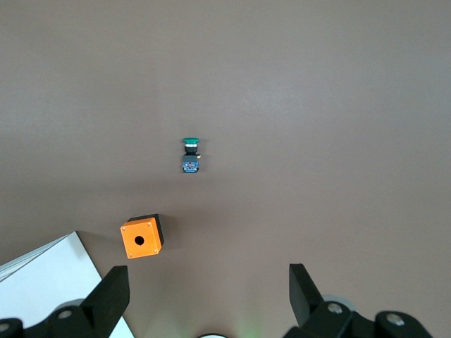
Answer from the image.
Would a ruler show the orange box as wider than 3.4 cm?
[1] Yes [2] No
[1] Yes

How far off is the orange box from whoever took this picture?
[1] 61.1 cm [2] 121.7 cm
[1] 61.1 cm

